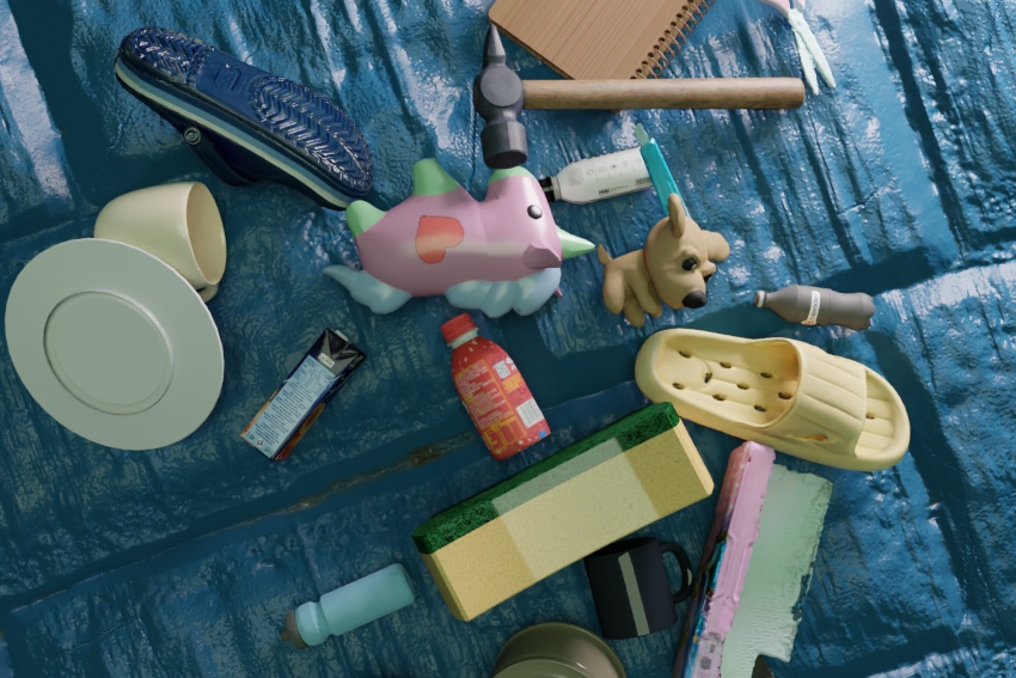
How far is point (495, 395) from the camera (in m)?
0.99
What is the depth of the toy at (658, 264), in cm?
101.6
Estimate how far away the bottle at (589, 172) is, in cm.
103.9
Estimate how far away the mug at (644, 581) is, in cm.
101.9
